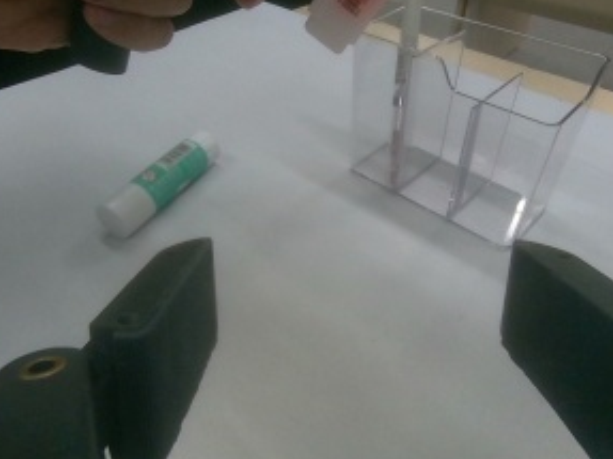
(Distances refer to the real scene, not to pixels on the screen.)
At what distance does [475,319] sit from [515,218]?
2.53 inches

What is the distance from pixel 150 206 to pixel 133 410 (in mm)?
243

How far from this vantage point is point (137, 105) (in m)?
0.417

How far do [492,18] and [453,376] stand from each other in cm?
191.5

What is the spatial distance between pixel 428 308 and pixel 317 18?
155 millimetres

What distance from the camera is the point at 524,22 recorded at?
6.146 feet

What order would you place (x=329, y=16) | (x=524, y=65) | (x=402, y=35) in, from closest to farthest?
(x=329, y=16) < (x=524, y=65) < (x=402, y=35)

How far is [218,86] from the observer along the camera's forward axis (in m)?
0.442

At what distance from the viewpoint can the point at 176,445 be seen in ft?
0.653

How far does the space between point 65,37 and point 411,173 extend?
0.202m

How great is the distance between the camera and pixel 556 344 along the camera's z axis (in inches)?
3.24

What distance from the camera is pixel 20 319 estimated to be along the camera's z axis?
0.821ft

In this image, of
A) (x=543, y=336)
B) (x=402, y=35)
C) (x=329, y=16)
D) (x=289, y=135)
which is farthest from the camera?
(x=289, y=135)

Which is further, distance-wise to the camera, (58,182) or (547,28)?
(547,28)

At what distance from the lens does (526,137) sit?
22.9 centimetres

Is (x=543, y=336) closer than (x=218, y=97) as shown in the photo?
Yes

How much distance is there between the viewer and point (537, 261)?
0.088 metres

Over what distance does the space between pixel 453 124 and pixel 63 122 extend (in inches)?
12.73

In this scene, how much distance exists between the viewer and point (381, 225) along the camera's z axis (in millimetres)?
298

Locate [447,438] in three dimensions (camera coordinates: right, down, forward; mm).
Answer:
(61, 91, 198)

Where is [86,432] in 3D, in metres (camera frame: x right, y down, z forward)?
(-0.025, 0.023, 0.052)

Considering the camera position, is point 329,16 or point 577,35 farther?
point 577,35

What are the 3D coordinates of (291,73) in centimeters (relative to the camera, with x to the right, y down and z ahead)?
(-1.4, -15.4, 46.0)
